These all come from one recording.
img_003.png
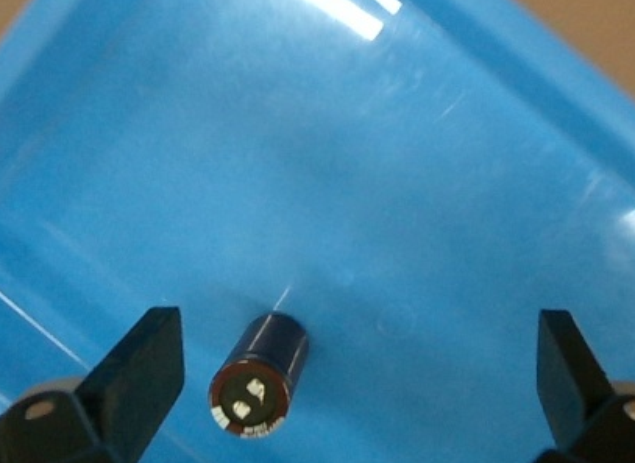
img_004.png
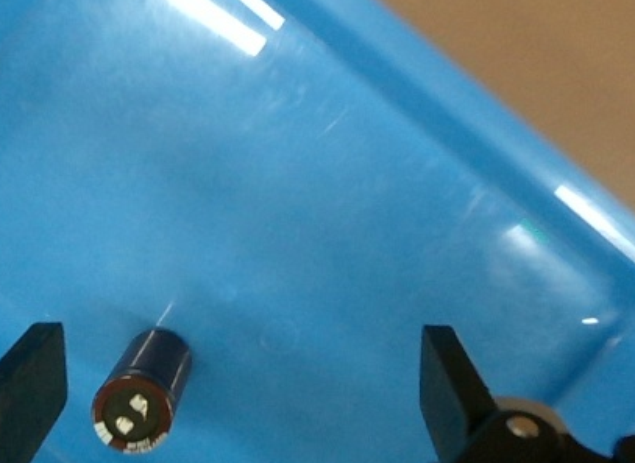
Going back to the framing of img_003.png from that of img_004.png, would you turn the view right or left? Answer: left
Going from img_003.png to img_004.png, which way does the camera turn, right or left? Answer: right
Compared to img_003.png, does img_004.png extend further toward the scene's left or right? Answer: right
